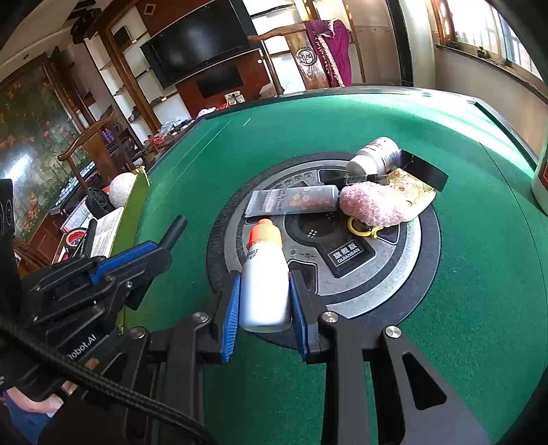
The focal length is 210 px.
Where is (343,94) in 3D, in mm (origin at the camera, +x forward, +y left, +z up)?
(408, -193, 311)

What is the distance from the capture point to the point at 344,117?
326 millimetres

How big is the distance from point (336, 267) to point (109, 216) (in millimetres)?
315

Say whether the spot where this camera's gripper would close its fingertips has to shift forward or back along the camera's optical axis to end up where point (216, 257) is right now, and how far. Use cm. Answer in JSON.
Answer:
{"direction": "forward", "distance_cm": 8.1}

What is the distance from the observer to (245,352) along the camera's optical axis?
0.14 meters

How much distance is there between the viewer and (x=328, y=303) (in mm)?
143

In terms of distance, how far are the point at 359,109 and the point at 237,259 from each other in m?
0.36

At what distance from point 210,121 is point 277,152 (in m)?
0.37

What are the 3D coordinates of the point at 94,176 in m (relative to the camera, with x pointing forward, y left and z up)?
(1.188, 1.268, 0.364)

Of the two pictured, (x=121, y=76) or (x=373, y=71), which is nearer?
(x=373, y=71)

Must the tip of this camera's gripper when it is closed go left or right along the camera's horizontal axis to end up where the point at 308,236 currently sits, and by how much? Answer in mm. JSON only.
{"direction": "right", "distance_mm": 40}

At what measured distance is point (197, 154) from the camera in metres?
0.41

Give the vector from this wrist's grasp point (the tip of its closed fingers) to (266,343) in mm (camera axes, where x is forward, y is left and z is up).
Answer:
(10, -2, -51)

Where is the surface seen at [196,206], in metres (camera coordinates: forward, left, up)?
(0.282, 0.092, 0.025)

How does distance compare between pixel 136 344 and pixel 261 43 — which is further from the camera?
pixel 261 43

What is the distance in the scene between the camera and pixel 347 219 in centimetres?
18.6

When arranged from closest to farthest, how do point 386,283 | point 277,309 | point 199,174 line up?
point 277,309, point 386,283, point 199,174

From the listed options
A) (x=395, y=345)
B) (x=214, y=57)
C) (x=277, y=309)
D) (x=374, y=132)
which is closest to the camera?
(x=395, y=345)

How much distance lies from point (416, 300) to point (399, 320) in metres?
0.02

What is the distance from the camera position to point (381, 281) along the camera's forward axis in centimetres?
13.8

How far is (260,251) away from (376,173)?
14.5cm

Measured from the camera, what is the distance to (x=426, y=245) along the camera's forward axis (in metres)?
0.14

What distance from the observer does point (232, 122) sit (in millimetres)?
482

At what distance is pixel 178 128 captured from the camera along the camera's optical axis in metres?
2.20

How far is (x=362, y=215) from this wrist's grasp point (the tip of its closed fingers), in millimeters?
84

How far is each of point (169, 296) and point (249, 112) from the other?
0.48 meters

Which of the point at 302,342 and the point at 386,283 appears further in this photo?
the point at 386,283
